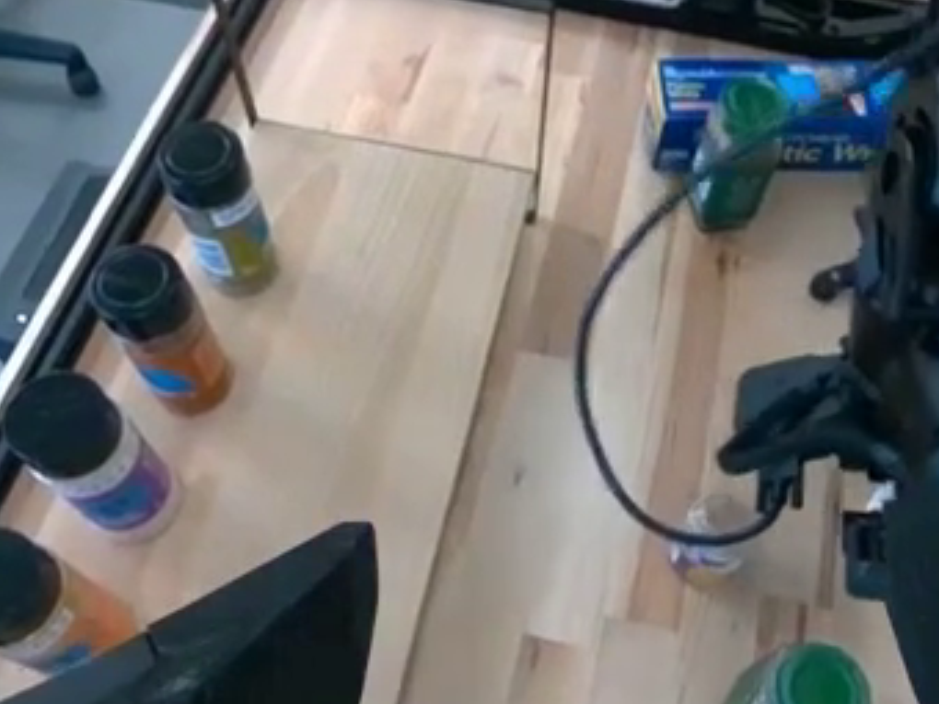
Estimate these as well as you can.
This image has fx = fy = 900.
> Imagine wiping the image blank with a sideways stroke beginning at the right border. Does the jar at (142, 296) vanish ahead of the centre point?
no
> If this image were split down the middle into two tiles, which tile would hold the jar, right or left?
left
